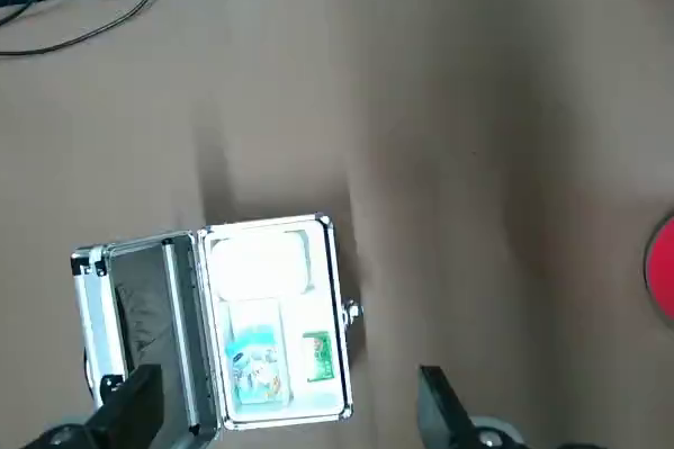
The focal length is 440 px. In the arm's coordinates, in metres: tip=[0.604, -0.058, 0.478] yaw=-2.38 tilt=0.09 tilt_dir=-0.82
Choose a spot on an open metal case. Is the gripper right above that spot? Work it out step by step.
Open metal case: pixel (224, 328)
Where the gripper would land: (314, 261)
Gap right in the image ≈ -0.113 m
Gap up in the image ≈ -0.085 m
Image right, in the arm's axes = (cos(yaw), sin(yaw)) = (cos(-2.38), sin(-2.38)) = (-0.724, -0.690)
Image up, in the arm's axes = (-sin(yaw), cos(yaw)) = (0.690, -0.724)
Move = gap right · image right + gap up · image up = -0.113 · (-0.724, -0.690) + (-0.085) · (0.690, -0.724) = (0.023, 0.140) m
New position = tip + move = (0.604, -0.058) + (0.023, 0.140) = (0.627, 0.082) m
Distance to move = √(0.023² + 0.140²) = 0.142 m
Lined up (within 0.02 m)? 0.142 ≥ 0.02, so no
